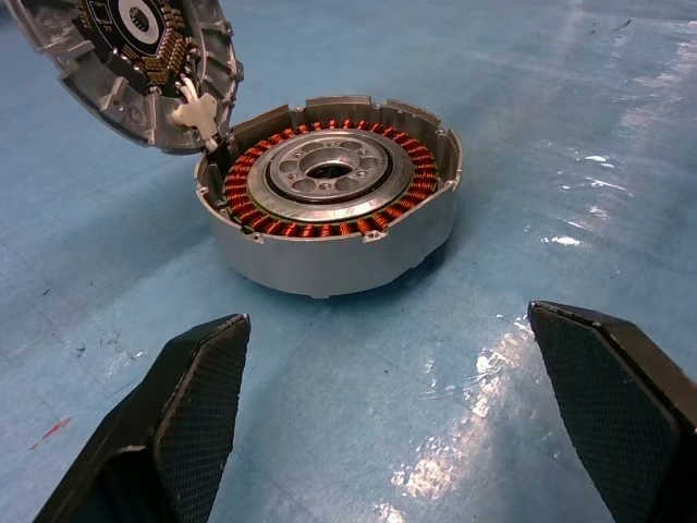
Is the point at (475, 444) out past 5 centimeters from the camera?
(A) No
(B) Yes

B

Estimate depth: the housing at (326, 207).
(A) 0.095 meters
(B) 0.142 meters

B

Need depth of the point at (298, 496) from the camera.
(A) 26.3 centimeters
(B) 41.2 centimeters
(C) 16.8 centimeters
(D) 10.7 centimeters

D

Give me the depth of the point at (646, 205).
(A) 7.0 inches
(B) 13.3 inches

A

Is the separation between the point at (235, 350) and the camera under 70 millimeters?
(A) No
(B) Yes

A

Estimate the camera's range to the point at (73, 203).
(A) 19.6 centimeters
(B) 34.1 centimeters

A

